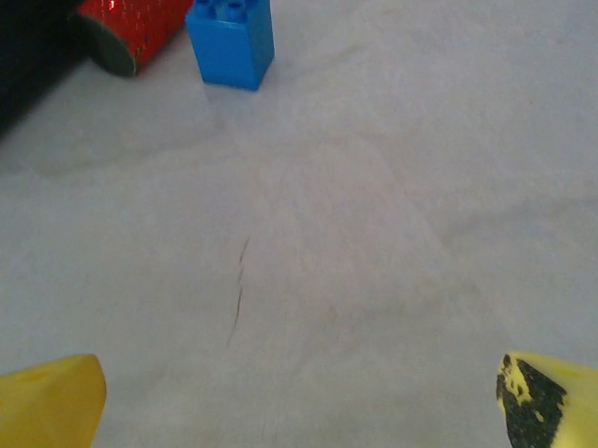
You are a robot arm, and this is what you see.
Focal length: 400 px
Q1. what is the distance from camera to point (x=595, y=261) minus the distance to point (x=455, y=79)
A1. -54 millimetres.

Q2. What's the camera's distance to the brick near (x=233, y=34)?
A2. 183 millimetres.

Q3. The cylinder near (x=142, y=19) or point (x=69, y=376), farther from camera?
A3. The cylinder near (x=142, y=19).

